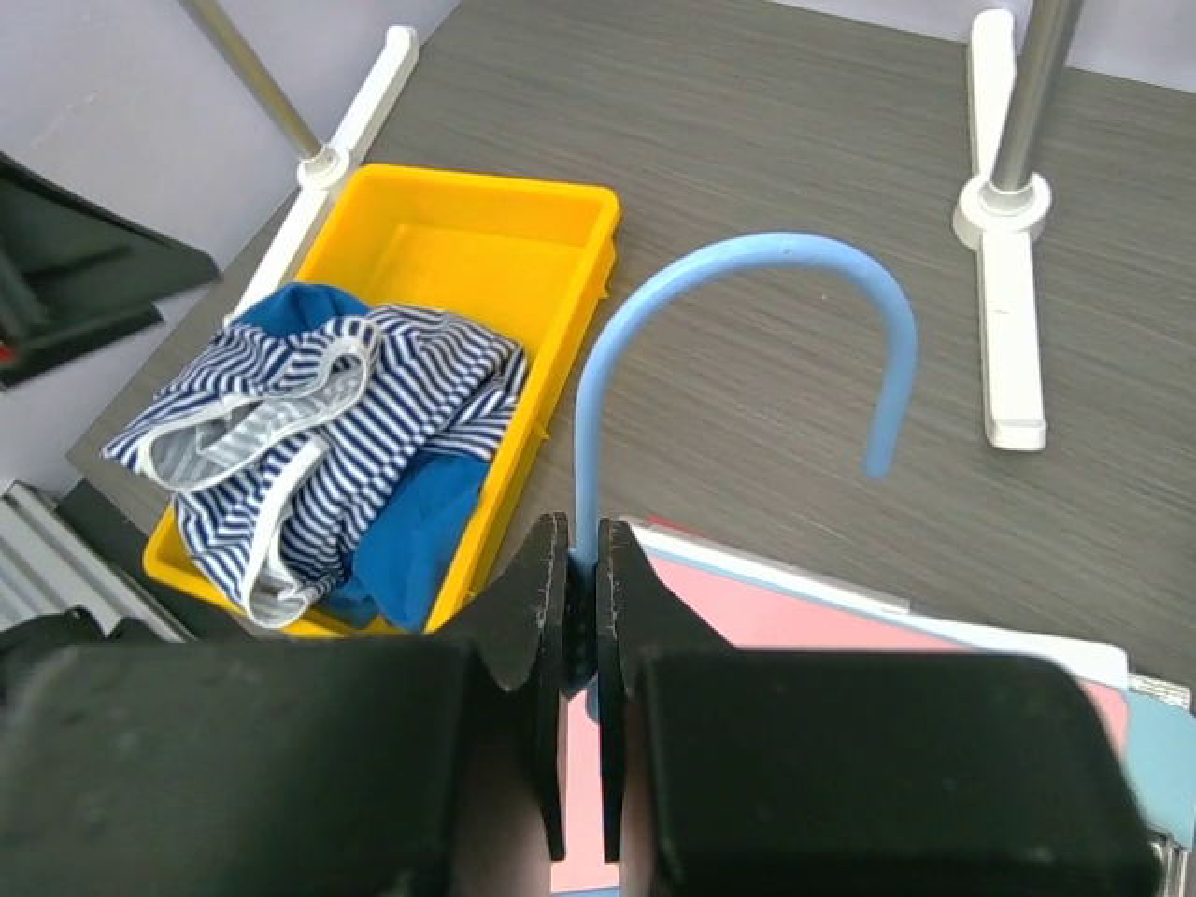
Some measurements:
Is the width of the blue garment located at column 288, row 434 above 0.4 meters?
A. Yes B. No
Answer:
B
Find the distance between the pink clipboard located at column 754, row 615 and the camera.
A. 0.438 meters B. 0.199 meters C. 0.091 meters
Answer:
A
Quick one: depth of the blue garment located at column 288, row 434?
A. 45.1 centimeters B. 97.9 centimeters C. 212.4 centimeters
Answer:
A
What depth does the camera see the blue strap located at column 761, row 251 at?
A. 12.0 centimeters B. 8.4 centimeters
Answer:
B
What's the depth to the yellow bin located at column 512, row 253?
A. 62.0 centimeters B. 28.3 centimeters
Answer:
A
